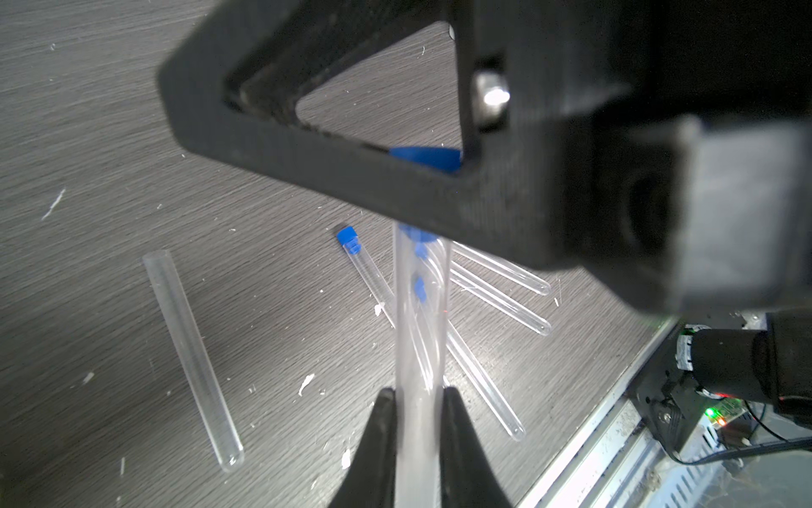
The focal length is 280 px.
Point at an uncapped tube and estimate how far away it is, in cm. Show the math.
Position in the image: (193, 356)
Edges: (154, 252), (234, 466)
Apparent size = sqrt((234 - 154)^2 + (466 - 252)^2) = 228 px
True size ≈ 15.0 cm
Depth = focal length * true size / apparent size = 280 * 15.0 / 228 = 18.4 cm
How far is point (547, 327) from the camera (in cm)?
28.2
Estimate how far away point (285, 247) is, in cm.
23.3
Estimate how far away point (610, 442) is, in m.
0.272
